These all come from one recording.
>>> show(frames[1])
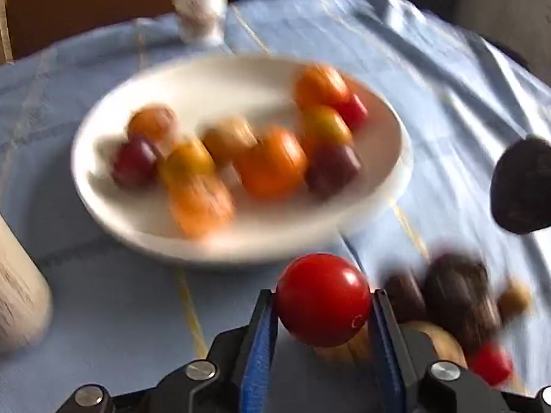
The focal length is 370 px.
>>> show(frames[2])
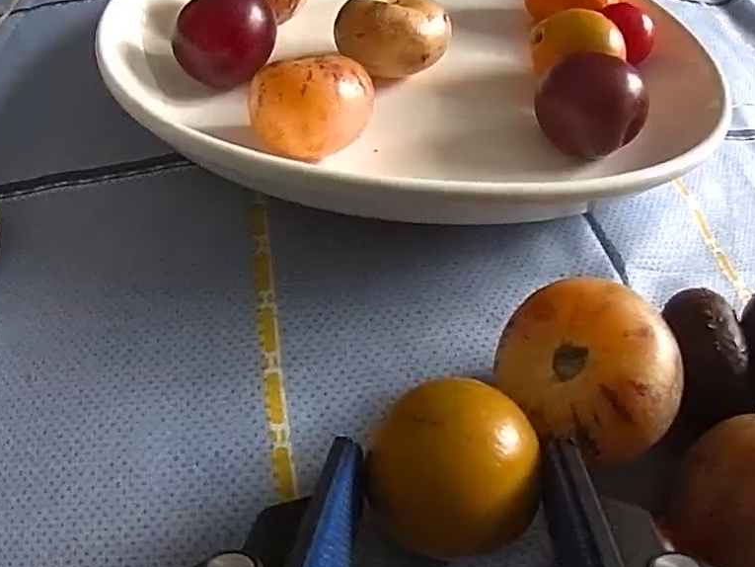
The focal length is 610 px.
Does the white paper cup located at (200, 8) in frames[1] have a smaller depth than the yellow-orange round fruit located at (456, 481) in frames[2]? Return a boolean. False
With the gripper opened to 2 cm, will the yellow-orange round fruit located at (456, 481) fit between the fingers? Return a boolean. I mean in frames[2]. False
